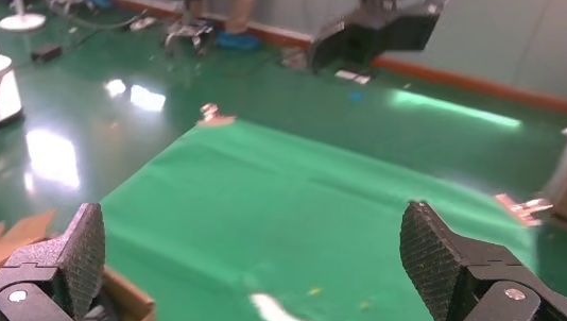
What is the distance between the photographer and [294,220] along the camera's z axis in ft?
2.32

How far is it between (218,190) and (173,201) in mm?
77

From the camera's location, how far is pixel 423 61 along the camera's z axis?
3281 millimetres

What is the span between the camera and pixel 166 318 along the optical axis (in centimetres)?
53.0

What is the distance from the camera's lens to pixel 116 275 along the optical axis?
501mm

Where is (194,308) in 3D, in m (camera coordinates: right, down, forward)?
(-0.109, 0.182, 0.548)

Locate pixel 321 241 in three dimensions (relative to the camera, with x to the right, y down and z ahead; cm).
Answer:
(5.3, 11.9, 67.6)

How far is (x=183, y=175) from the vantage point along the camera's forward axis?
77.0cm

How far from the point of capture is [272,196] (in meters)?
0.75

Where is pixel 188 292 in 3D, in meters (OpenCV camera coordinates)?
(-0.121, 0.168, 0.567)

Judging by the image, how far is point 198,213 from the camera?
69.6 centimetres

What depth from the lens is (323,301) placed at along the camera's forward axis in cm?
58.4

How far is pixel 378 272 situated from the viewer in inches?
25.16

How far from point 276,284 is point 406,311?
164 millimetres
